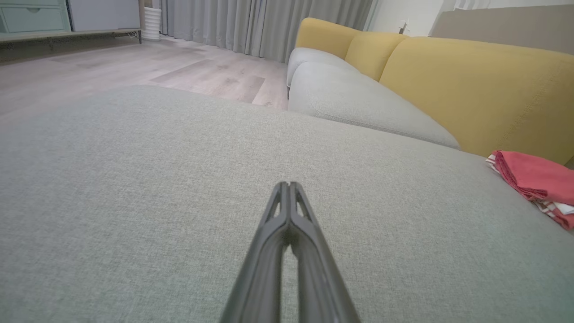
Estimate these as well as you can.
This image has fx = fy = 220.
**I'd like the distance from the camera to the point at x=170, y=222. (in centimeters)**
17.8

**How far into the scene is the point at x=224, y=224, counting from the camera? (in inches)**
7.3

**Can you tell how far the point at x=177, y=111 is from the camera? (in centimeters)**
34.1

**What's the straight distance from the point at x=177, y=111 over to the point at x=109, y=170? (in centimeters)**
16.3

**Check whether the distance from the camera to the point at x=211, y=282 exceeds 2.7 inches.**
yes

